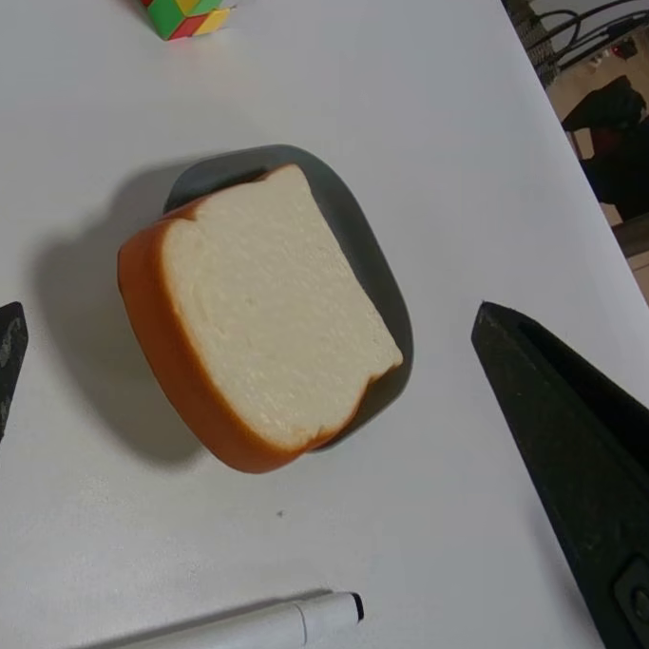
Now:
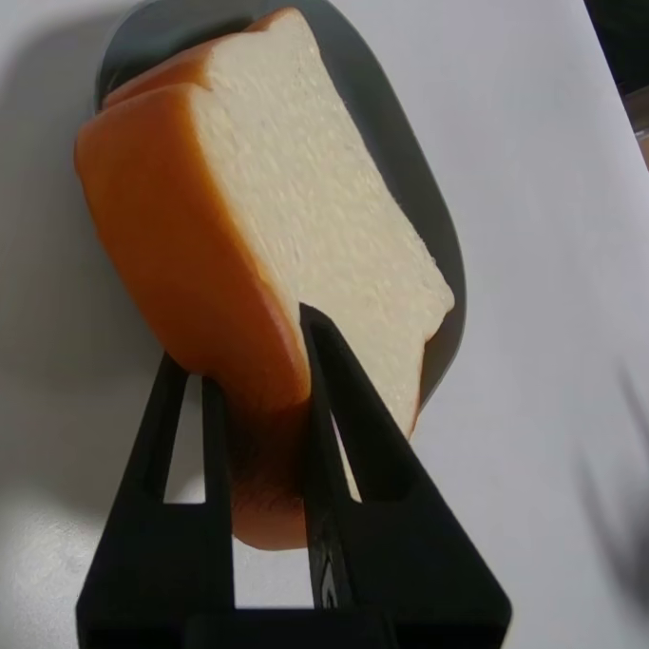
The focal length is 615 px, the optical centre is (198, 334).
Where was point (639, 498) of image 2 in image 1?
hidden
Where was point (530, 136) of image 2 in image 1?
[500, 236]
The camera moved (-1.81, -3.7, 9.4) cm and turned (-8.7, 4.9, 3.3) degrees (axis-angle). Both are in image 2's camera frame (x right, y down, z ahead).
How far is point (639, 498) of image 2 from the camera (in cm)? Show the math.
Same point in image 1: hidden, so can't triangulate
Depth ≈ 34.7 cm
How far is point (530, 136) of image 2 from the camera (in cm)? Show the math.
Same point in image 1: (500, 236)
Lens distortion: small
Corrected for the turn = (500, 236) rotated by (8.7, -4.9, -3.3) degrees = (438, 127)
Shift in x = 438 - 530 = -92 px
Pixels from centre = 438 - 198 = 240 px
Depth = (focal length × move right - pixels from centre × move ahead) / shift = (615 × (-1.81) - 240 × 9.4) / (-92) = (-1113.15 - 2256) / (-92) = -3369.15 / (-92) = 36.6 cm
